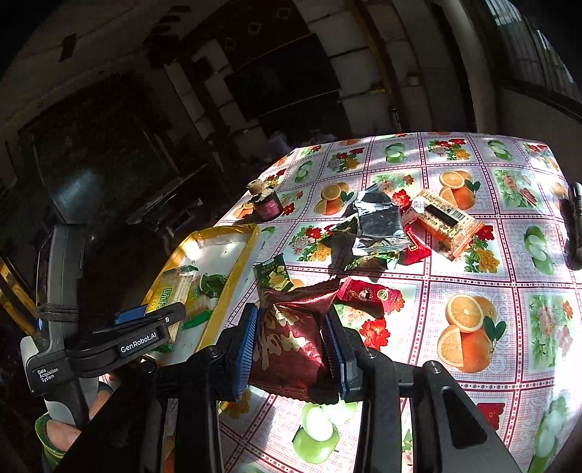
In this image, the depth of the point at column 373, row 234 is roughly 0.26 m.
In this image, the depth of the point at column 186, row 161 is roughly 3.15 m.
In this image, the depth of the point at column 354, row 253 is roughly 0.26 m.
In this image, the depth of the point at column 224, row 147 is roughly 2.85 m.
